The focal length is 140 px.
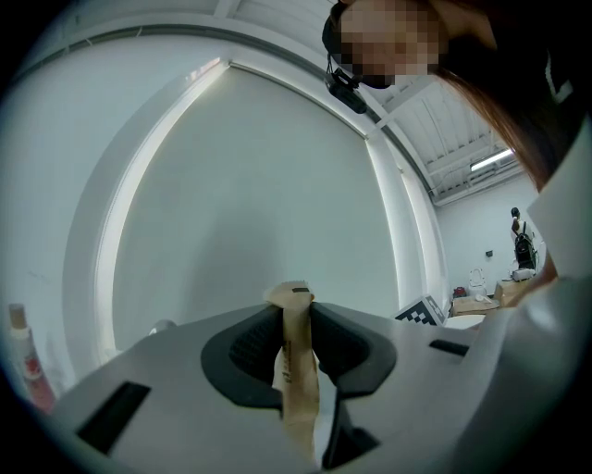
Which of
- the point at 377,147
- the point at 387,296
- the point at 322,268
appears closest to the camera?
the point at 322,268

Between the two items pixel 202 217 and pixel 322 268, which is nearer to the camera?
pixel 202 217

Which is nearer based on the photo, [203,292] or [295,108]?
[203,292]

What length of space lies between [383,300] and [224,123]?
4.520 feet

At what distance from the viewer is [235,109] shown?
0.562 metres

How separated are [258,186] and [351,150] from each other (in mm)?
1081

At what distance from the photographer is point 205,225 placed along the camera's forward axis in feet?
1.287

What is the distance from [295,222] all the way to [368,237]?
0.570 meters

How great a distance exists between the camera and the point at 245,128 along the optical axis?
56.7cm

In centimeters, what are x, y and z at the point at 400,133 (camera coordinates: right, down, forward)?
(149.0, -143.4, 144.4)

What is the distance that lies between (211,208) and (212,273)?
0.206m

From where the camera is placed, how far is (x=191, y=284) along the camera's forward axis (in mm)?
330

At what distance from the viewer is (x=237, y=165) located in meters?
0.499

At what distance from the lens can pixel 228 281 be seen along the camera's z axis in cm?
38.8

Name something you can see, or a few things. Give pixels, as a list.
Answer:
- tan paper packet (299, 370)

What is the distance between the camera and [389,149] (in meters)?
1.324

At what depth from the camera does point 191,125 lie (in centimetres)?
42.4

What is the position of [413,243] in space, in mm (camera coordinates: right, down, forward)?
(1018, 71, 996)
